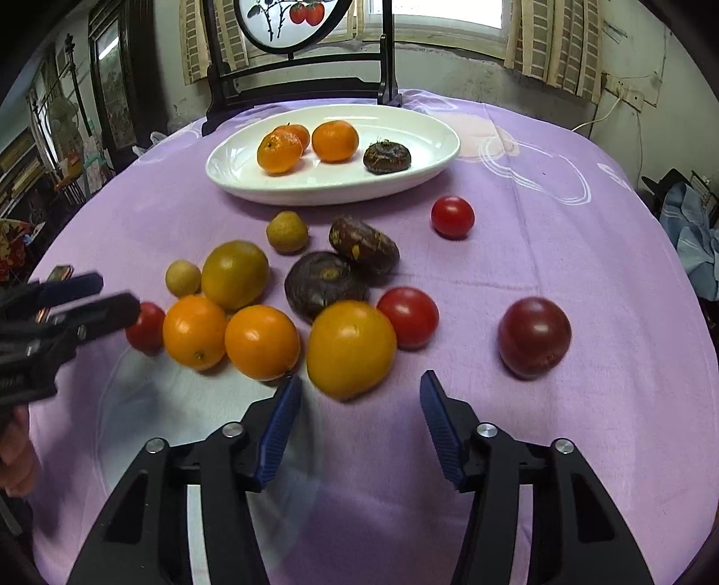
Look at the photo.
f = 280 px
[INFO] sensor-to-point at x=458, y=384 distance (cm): 12
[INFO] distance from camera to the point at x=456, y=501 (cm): 9
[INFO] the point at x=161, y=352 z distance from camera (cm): 14
